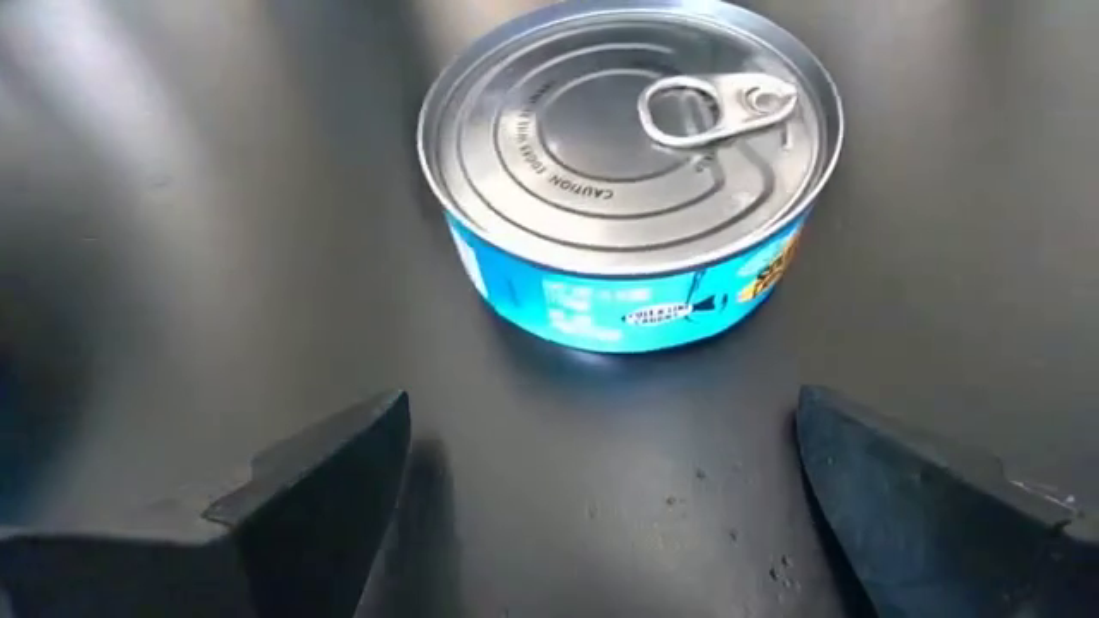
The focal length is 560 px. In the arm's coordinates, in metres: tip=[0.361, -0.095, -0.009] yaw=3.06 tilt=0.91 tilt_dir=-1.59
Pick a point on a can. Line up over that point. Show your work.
Can: at (631, 129)
Going straight down, the gripper lands at: (606, 418)
Error right in the image: about 0.007 m
Error up in the image: about 0.046 m
Image right, in the arm's axes = (cos(yaw), sin(yaw)) = (cos(3.06), sin(3.06)) = (-0.997, 0.082)
Image up, in the arm's axes = (-sin(yaw), cos(yaw)) = (-0.082, -0.997)
Move = error right * image right + error up * image up = 0.007 * (-0.997, 0.082) + 0.046 * (-0.082, -0.997) = (-0.011, -0.045) m
Target = tip + move = (0.361, -0.095) + (-0.011, -0.045) = (0.350, -0.140) m
Length of the move = sqrt((-0.011)^2 + (-0.045)^2) = 0.046 m
Lined up to begin with (within 0.02 m)? 0.046 >= 0.02, so no
